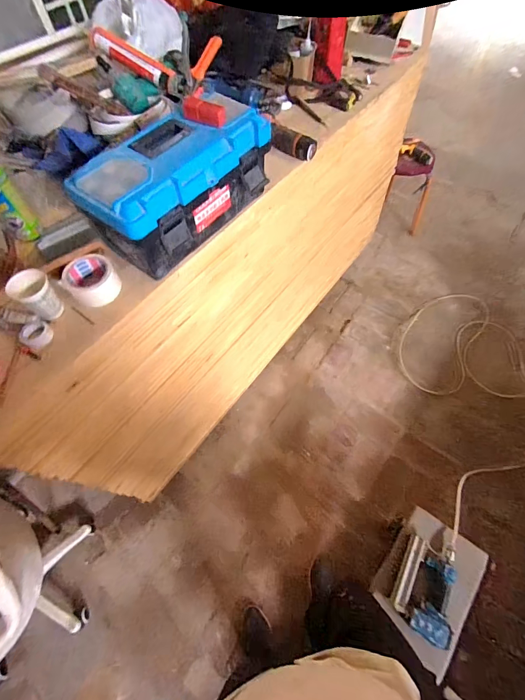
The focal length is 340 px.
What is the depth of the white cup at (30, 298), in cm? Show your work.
Edges: (9, 279), (63, 312)
Actual size ≈ 12.4 cm
Size in pixels = √((63 - 9)² + (312 - 279)²) = 63 px
Depth = focal length · actual size / size in pixels = 340 · 12.4 / 63 = 66.9 cm
